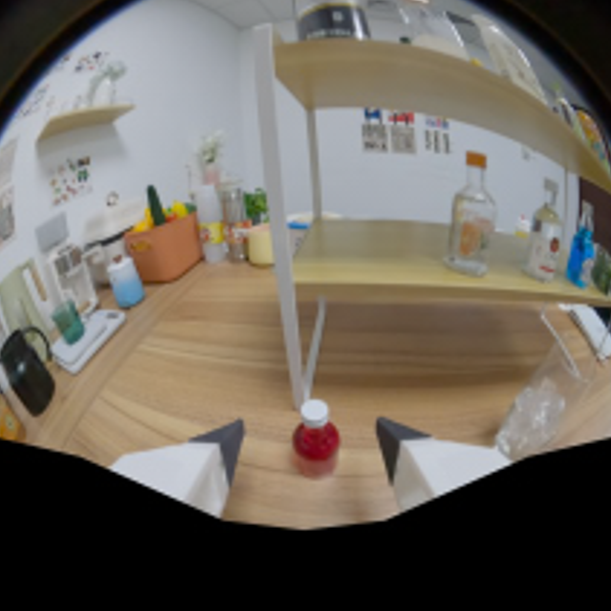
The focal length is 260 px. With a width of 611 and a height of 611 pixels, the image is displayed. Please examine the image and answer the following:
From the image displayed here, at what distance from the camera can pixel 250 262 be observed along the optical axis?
2.106 ft

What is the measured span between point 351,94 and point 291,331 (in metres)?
0.24

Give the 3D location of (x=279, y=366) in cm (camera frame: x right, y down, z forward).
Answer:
(-3.4, 8.0, 32.4)

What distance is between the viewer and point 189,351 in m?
0.36

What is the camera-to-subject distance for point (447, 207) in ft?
5.47

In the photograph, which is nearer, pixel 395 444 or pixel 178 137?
pixel 395 444

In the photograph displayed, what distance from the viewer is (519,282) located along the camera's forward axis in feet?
0.51

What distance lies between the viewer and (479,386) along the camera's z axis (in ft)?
0.83

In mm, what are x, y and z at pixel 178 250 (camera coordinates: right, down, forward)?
(-317, -137, 565)

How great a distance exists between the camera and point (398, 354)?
0.32 m

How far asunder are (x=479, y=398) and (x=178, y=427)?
359 mm

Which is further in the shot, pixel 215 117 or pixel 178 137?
pixel 215 117

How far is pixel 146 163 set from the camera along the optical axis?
2.589 feet

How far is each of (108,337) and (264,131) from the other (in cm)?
47.8

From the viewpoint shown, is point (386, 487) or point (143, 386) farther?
point (143, 386)

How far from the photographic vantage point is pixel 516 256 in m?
0.21

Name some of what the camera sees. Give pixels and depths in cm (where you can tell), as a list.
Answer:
- clear bottle (473, 218)
- shelf (401, 273): 17.7 cm
- wooden counter (198, 360): 34.0 cm
- orange basket (166, 247): 52.9 cm
- small red bottle (317, 444): 16.3 cm

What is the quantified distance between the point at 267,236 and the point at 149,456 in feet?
1.78
